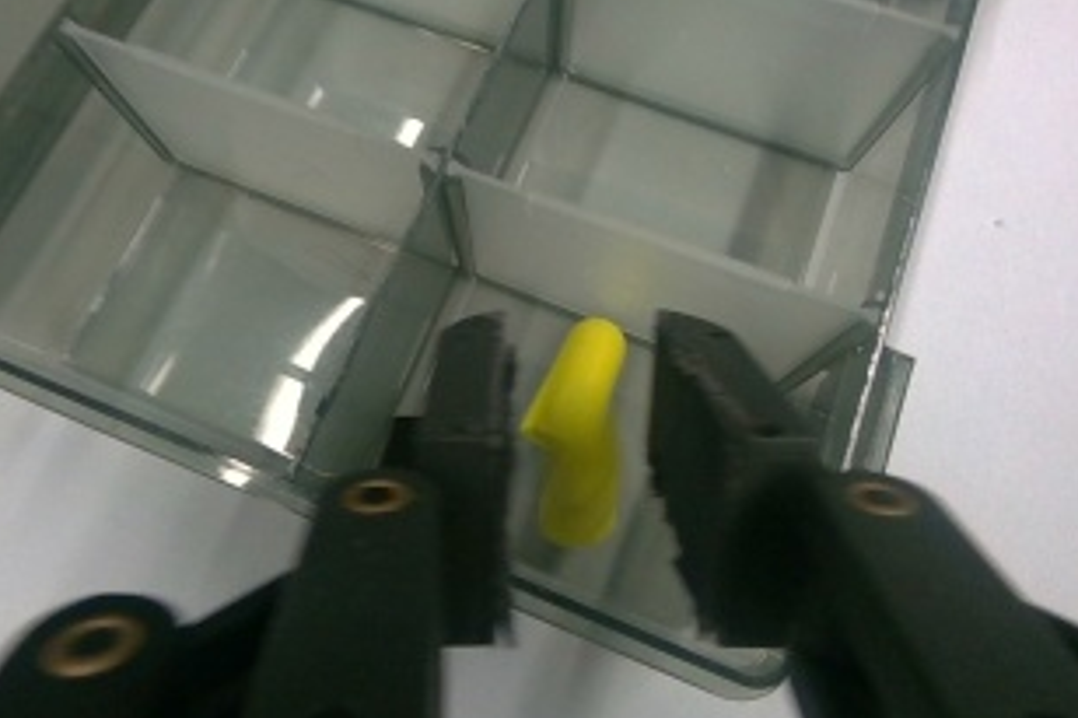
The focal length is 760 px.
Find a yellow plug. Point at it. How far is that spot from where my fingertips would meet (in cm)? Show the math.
Where the fingertips would meet: at (579, 379), depth ≈ 11.4 cm
Yellow plug: at (568, 425), depth ≈ 12.5 cm
Ahead = object depth - fingertip depth = 12.5 - 11.4 = 1.1 cm
Right of the fingertips ≈ -0.1 cm
Down from the fingertips ≈ 0.8 cm
Straight-line distance = sqrt(ahead^2 + right^2 + down^2) = sqrt(1.1^2 + (-0.1)^2 + 0.8^2) = 1.4 cm
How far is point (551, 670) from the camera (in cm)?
12.9
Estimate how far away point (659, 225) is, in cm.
15.0
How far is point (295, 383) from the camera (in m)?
0.14
